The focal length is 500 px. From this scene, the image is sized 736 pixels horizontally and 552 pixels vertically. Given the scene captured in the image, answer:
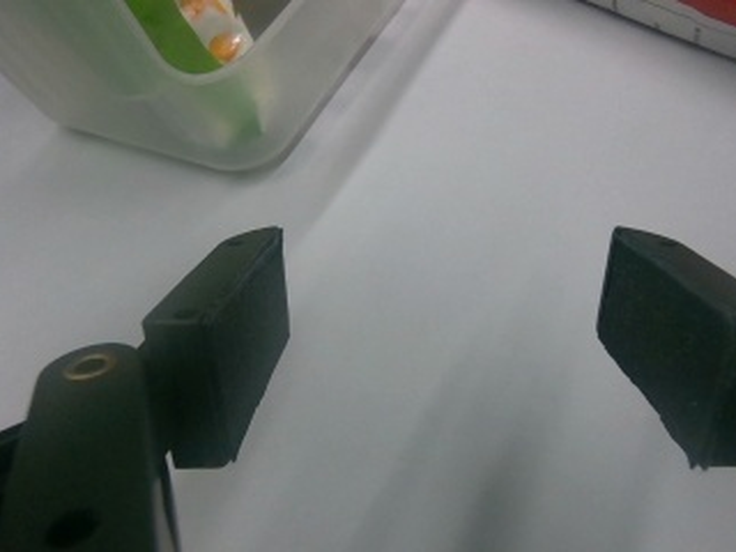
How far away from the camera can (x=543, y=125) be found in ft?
0.650

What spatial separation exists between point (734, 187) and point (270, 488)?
0.599 ft

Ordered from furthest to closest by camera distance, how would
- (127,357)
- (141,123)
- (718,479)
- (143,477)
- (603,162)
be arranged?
(141,123) > (603,162) > (718,479) > (127,357) > (143,477)

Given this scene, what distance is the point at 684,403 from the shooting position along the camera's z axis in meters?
0.078

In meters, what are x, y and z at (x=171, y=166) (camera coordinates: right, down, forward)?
(-0.084, -0.047, 0.223)

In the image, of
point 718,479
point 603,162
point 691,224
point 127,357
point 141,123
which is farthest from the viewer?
point 141,123

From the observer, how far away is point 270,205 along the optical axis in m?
0.199

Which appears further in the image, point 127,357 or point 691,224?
point 691,224

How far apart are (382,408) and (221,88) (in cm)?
11.6

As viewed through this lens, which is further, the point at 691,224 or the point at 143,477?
the point at 691,224

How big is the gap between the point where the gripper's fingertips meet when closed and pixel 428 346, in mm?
48

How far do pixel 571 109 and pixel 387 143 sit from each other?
78mm

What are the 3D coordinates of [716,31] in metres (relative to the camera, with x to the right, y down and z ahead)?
(0.149, -0.105, 0.199)

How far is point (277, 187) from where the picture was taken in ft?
0.668

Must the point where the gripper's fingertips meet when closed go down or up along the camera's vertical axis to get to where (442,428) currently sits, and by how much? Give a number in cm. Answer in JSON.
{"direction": "down", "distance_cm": 4.1}

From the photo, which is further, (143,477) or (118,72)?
(118,72)

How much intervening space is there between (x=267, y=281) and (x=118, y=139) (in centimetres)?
16.6

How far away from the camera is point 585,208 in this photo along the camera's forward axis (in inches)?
6.77

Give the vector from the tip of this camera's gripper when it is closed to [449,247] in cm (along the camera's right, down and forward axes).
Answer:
(0.9, -1.2, 6.3)

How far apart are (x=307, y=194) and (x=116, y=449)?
0.483 ft

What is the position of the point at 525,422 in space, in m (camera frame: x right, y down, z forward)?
(0.044, 0.041, 0.135)

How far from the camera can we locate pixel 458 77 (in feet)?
0.736

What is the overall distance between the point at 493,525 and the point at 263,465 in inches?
2.54

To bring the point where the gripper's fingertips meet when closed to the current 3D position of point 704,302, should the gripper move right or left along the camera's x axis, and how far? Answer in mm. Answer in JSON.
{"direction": "right", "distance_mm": 32}

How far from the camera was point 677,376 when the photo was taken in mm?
80

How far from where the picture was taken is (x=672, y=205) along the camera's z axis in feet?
0.543

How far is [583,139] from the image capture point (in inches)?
7.48
